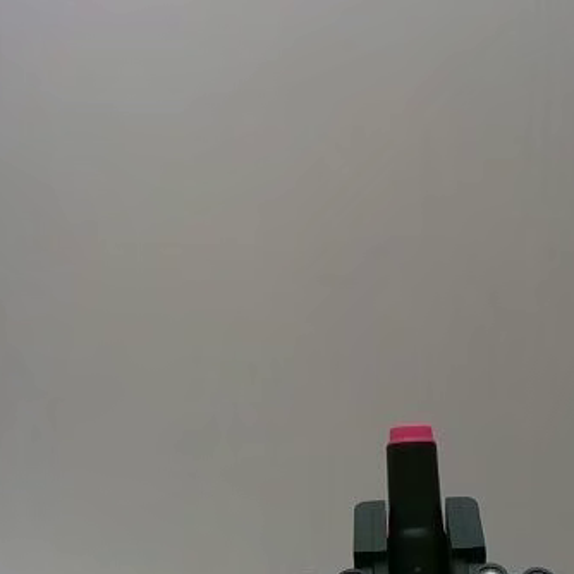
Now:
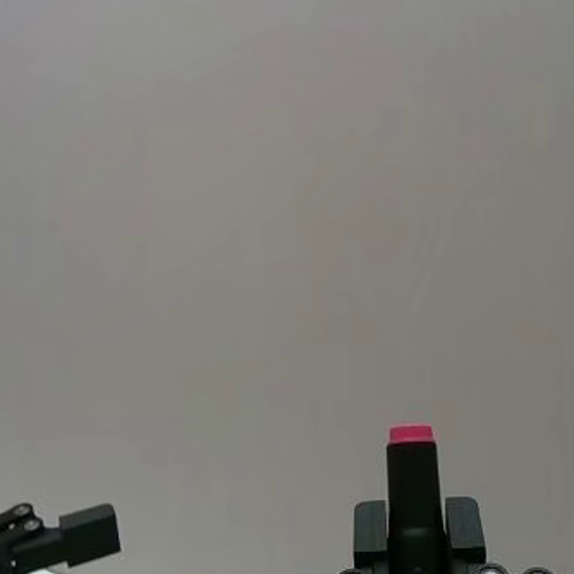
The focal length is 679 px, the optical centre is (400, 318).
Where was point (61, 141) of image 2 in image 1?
[76, 226]
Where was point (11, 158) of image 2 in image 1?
[30, 237]
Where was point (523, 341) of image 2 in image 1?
[515, 459]
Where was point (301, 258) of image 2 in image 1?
[302, 358]
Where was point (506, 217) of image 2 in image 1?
[499, 338]
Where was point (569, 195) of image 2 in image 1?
[561, 322]
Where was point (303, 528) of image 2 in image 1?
out of view
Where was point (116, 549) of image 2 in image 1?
out of view
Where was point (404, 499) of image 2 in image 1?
on the gripper
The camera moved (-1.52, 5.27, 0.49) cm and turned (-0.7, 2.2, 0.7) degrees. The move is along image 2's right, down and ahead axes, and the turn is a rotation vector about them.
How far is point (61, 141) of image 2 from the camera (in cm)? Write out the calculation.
Same point in image 1: (76, 226)
Lens distortion: small
Without the rotation = (76, 226) rotated by (0.7, -2.2, -0.7) degrees = (42, 220)
Parallax in y = 220 - 141 = 79 px
Pixels from centre = 220 - 318 = -98 px
Depth = (focal length · move down - pixels from centre · move ahead) / parallax = (679 · 5.27 - (-98) · 0.49) / 79 = (3578.33 - (-48.02)) / 79 = 3626.35 / 79 = 45.9 cm
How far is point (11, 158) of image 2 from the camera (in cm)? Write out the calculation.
Same point in image 1: (30, 237)
Lens distortion: small
Without the rotation = (30, 237) rotated by (0.7, -2.2, -0.7) degrees = (-6, 231)
Parallax in y = 231 - 158 = 73 px
Pixels from centre = 231 - 318 = -87 px
Depth = (focal length · move down - pixels from centre · move ahead) / parallax = (679 · 5.27 - (-87) · 0.49) / 73 = (3578.33 - (-42.63)) / 73 = 3620.96 / 73 = 49.6 cm
